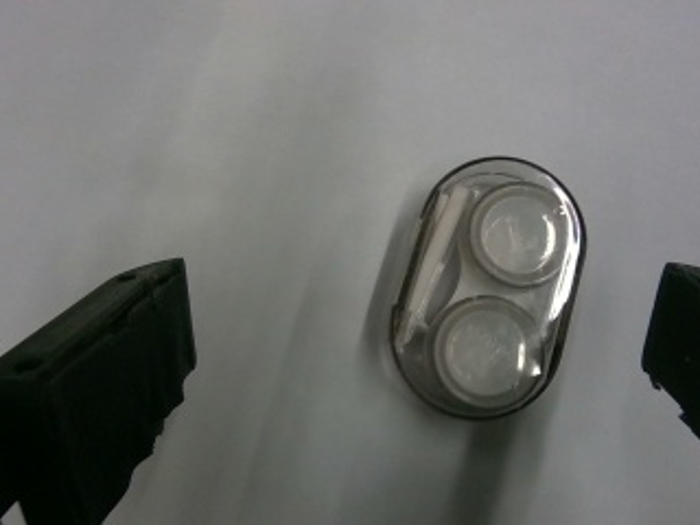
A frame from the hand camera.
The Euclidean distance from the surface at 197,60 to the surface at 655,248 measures 14.5 cm.
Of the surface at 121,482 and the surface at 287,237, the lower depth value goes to the surface at 121,482.
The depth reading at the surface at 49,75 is 14.8 cm.
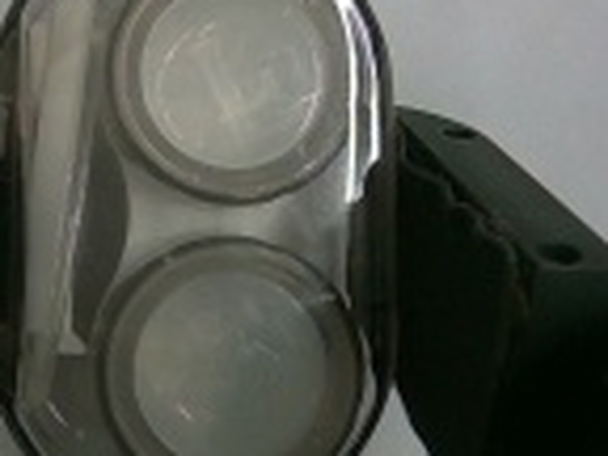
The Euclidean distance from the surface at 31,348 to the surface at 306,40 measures 3.7 cm.
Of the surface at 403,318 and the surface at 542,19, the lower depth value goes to the surface at 403,318.
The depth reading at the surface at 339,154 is 8.6 cm.
